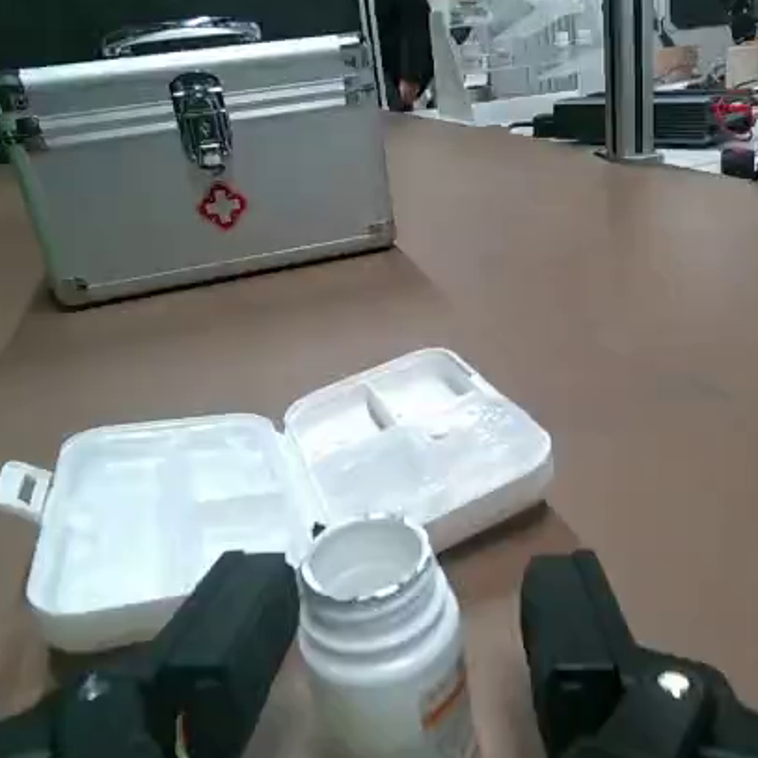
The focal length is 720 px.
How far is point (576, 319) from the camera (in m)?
0.39
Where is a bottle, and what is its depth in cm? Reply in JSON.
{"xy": [380, 617], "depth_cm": 13.3}
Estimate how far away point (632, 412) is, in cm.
29.4
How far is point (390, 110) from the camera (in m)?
1.77
